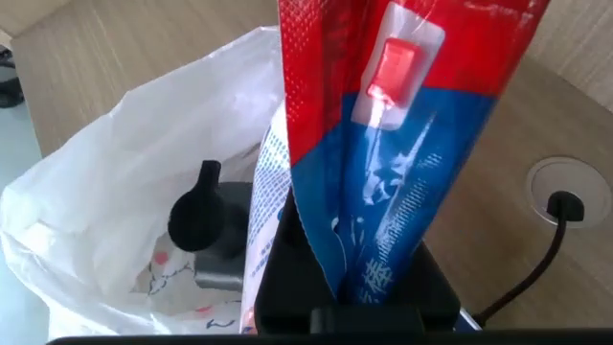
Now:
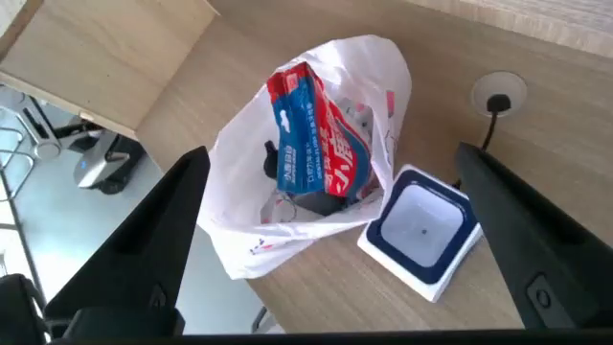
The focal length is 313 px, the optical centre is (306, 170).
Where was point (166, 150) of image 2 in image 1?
[48, 84]
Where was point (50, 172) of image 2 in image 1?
out of view
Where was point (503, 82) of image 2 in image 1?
[579, 179]
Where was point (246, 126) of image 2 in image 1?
[180, 97]
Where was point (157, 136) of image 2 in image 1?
[44, 57]
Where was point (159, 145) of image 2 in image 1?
[41, 71]
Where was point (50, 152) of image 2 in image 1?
out of view
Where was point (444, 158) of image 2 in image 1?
[469, 262]
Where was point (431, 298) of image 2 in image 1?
out of view
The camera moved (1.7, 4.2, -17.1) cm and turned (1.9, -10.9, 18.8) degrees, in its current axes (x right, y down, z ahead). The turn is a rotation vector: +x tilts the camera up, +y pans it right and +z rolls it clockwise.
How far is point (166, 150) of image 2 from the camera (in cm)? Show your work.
Match in image 1: (48, 84)
Lens distortion: small
Corrected for the turn = (48, 84) rotated by (-1.9, 10.9, -18.8) degrees = (125, 172)
Disparity in x = 125 - 166 = -41 px
Pixels from centre = 125 - 306 = -181 px
Depth = (focal length × move right - pixels from centre × move ahead) / disparity = (313 × 1.7 - (-181) × (-17.1)) / (-41) = (532.1 - 3095.1) / (-41) = -2563 / (-41) = 62.5 cm
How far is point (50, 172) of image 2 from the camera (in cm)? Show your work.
Match in image 1: out of view, so can't triangulate
Estimated depth ≈ 232.2 cm
